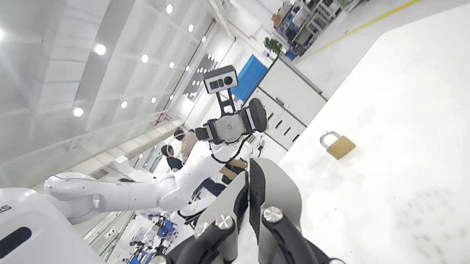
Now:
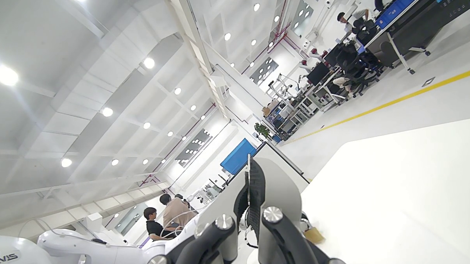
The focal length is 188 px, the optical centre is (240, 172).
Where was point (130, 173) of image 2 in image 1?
[141, 115]
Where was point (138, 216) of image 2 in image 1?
[160, 154]
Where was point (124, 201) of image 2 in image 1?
[143, 142]
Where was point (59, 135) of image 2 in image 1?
[59, 85]
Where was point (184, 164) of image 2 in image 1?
[193, 98]
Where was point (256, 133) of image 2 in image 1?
[267, 51]
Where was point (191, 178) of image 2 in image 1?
[202, 112]
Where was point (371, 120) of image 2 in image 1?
[412, 15]
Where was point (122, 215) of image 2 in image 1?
[146, 155]
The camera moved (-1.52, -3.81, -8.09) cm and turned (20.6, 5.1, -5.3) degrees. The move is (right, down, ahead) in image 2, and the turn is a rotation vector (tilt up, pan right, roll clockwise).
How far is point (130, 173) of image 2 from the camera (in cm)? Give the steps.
Match in image 1: (141, 115)
Lens distortion: small
Without the rotation = (141, 115) rotated by (-20.6, -5.1, 5.3) degrees = (127, 174)
Shift in x = 127 - 130 = -3 px, too small to triangulate
Depth: about 568.1 cm
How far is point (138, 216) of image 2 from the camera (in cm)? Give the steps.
Match in image 1: (160, 154)
Lens distortion: small
Without the rotation = (160, 154) rotated by (-20.6, -5.1, 5.3) degrees = (136, 215)
Shift in x = 136 - 138 = -2 px, too small to triangulate
Depth: about 613.4 cm
